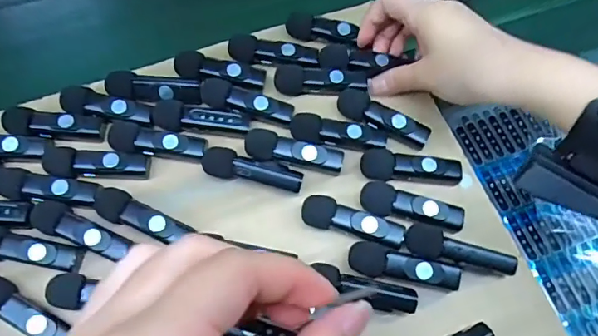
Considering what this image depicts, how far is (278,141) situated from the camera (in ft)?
1.019

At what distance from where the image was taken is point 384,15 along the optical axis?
324 millimetres

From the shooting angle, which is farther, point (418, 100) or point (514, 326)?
point (418, 100)

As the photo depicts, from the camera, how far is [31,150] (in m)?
0.308

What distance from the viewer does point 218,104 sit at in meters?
0.329

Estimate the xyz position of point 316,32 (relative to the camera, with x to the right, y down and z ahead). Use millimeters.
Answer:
(13, -98, 351)

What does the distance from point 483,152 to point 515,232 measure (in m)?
0.061

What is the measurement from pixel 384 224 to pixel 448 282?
0.159ft

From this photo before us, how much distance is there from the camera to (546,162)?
28.4cm

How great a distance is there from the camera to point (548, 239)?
0.322 m

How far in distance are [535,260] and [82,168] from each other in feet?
0.973

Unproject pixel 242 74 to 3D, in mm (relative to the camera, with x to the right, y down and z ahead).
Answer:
(-39, -64, 333)

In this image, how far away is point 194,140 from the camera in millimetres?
313

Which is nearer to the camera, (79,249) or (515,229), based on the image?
(79,249)

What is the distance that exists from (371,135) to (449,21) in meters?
0.083

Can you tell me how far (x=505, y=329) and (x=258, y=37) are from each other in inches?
9.81

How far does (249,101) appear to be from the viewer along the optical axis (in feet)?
1.058

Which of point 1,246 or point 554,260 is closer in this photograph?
point 1,246

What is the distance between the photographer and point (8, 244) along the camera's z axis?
0.926ft

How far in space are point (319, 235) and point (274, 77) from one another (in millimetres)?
116

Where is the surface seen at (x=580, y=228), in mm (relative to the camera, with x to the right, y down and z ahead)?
(189, 40, 325)
